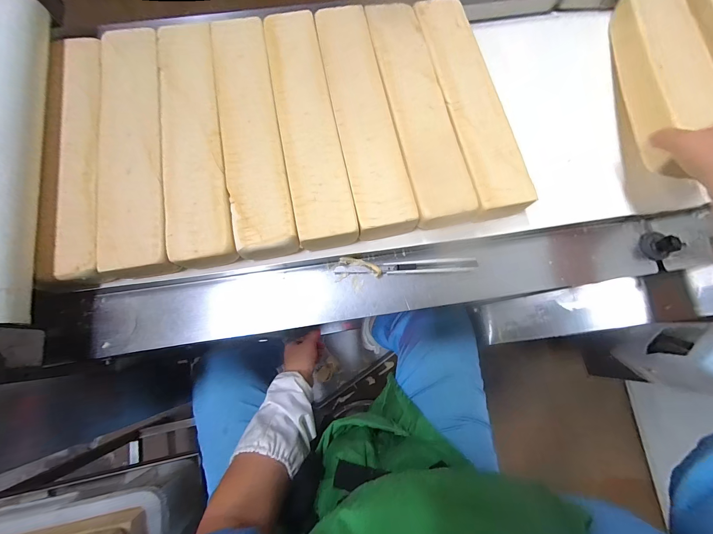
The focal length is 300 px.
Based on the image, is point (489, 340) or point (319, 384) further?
point (319, 384)

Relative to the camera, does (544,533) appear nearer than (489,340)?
Yes

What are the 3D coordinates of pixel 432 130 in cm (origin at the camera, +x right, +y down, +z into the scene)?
(10.4, -18.8, 41.3)

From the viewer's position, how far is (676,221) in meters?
0.44

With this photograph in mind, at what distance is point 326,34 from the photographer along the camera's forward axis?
1.457 ft

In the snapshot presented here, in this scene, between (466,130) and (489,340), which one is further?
(489,340)

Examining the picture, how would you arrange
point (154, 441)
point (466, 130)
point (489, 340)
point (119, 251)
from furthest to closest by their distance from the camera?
point (154, 441), point (489, 340), point (466, 130), point (119, 251)

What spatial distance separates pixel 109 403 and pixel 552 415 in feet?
4.43

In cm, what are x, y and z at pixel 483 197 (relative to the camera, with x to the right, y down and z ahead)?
(16.4, -9.0, 38.8)

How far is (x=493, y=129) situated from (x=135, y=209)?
0.48 metres

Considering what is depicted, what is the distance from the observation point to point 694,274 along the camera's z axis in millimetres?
431

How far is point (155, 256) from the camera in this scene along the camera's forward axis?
36.1 cm

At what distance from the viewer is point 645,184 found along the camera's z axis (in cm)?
47.1

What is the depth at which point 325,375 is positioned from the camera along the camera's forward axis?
1170mm

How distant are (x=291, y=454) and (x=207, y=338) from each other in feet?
0.65

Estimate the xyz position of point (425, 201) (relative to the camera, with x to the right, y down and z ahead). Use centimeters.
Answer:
(8.9, -8.5, 38.8)

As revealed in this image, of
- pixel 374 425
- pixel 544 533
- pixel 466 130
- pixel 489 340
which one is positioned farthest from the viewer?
pixel 489 340

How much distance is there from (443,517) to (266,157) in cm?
41.5

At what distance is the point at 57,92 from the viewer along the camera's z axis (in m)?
0.42

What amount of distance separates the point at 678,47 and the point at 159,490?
98.5cm

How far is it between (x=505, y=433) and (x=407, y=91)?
1264mm

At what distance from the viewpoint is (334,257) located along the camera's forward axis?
40.8 cm

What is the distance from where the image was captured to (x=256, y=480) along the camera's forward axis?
37.9 centimetres
